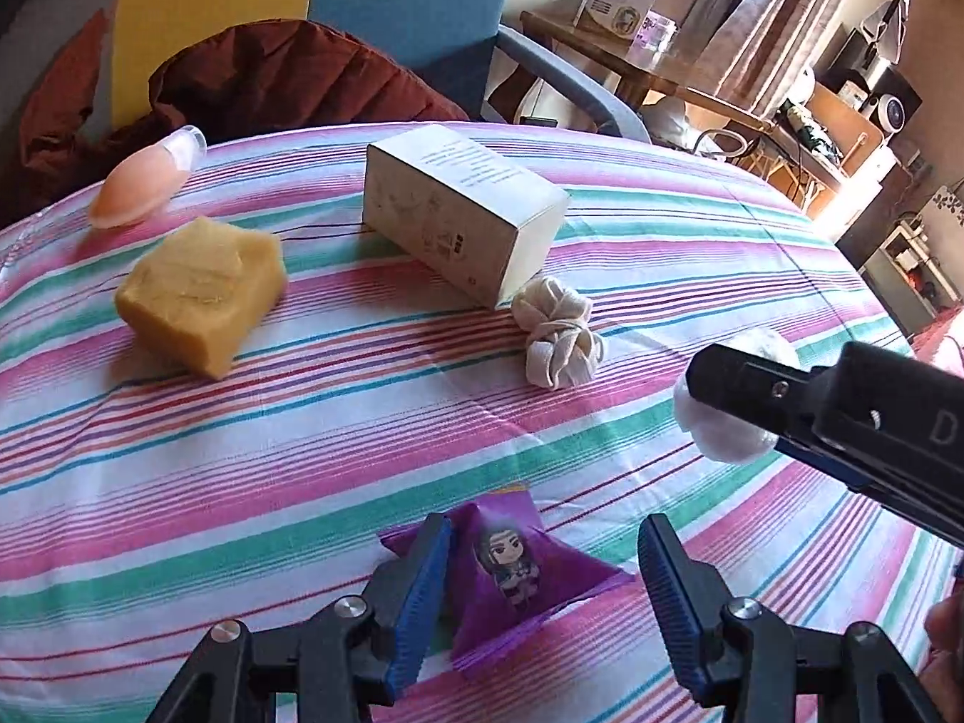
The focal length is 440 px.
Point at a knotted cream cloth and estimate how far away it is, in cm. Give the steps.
Position in the image: (560, 333)
Edges: (546, 275), (571, 387)
Span in the image = sqrt((571 - 546)**2 + (387 - 275)**2) = 115 px
True span ~ 5.3 cm
Depth = focal length * true span / span in the image = 440 * 5.3 / 115 = 20.3 cm
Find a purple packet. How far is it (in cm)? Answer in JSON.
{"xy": [513, 579], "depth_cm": 12.7}
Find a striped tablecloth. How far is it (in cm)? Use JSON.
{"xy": [271, 443], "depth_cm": 13.8}
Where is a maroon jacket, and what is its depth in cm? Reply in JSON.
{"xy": [285, 80], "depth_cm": 29.3}
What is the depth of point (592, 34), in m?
0.77
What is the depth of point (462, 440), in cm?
16.7
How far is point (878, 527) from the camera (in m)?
0.22
